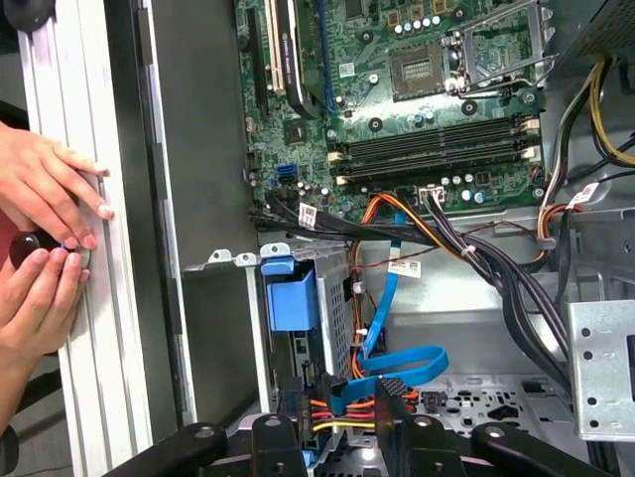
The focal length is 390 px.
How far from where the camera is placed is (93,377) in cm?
46.4

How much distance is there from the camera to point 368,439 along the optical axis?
254 millimetres

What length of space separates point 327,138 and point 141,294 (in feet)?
0.679

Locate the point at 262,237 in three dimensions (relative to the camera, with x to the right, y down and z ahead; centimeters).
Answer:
(-5.1, -0.7, 37.9)

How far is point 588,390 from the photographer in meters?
0.170

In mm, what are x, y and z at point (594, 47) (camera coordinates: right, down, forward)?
(181, -128, 253)

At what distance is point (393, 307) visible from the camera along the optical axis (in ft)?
1.173

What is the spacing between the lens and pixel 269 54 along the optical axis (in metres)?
0.357

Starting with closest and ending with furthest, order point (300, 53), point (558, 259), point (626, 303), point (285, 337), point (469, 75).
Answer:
point (626, 303) < point (285, 337) < point (558, 259) < point (300, 53) < point (469, 75)

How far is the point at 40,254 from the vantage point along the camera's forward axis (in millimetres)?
408

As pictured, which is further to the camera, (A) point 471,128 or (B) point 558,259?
(A) point 471,128

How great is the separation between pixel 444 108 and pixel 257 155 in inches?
6.54

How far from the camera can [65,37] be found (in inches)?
17.97

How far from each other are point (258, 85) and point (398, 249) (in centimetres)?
19.9

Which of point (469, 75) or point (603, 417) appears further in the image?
point (469, 75)

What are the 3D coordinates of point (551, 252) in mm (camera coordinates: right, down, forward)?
(168, 6, 279)

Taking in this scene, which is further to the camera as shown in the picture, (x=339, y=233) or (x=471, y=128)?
(x=471, y=128)

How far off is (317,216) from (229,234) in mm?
80

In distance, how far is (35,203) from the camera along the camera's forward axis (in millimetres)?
415

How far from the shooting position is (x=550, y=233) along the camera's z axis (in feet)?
0.937

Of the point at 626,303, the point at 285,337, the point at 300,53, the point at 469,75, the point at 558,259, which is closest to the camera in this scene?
the point at 626,303

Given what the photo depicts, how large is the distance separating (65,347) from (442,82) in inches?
19.92

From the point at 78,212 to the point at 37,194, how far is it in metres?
0.043
